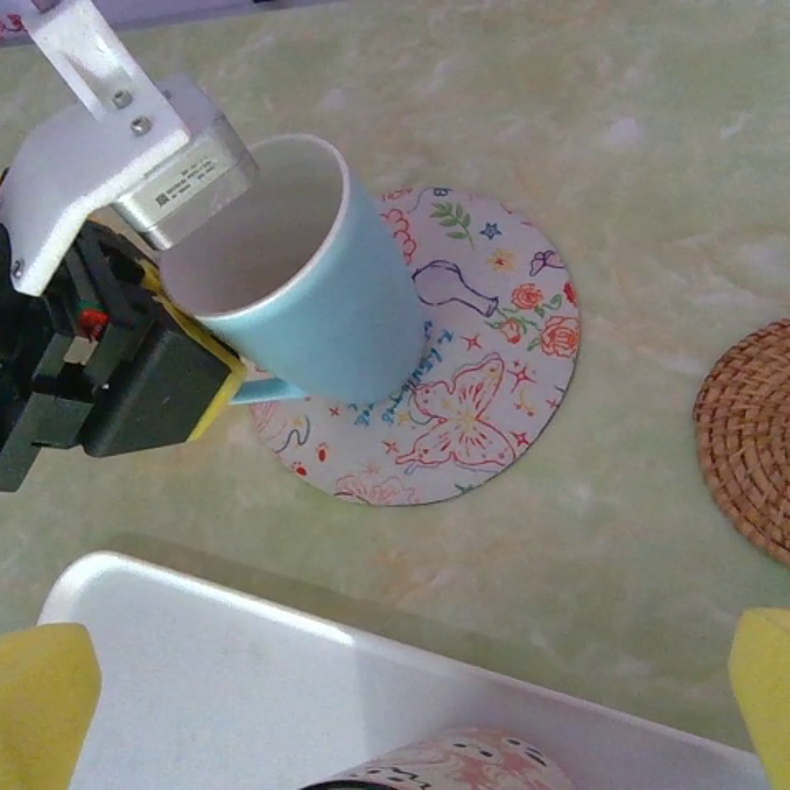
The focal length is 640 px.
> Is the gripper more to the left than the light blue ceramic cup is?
nope
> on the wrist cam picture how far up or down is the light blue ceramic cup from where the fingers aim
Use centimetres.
up: 1.7cm
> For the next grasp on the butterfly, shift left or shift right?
right
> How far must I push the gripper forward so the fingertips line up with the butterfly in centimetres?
20.7cm
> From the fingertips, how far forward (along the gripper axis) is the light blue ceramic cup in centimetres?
14.3cm
